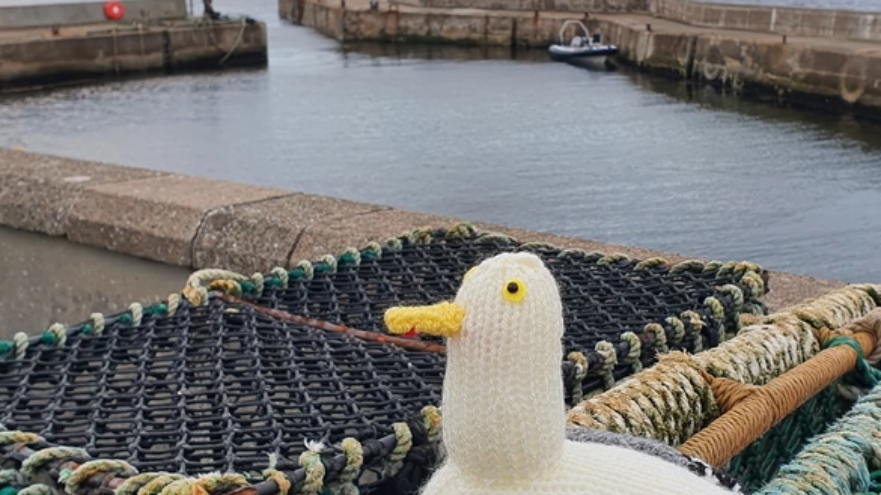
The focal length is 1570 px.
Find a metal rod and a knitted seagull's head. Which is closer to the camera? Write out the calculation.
Metal rod: pixel (336, 328), depth ≈ 139.0 cm
Knitted seagull's head: pixel (500, 367), depth ≈ 83.5 cm
Comparison: 83.5 < 139.0
Closer: knitted seagull's head
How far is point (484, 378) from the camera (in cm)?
83.5
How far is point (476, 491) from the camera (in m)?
0.847
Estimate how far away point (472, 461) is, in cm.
84.7
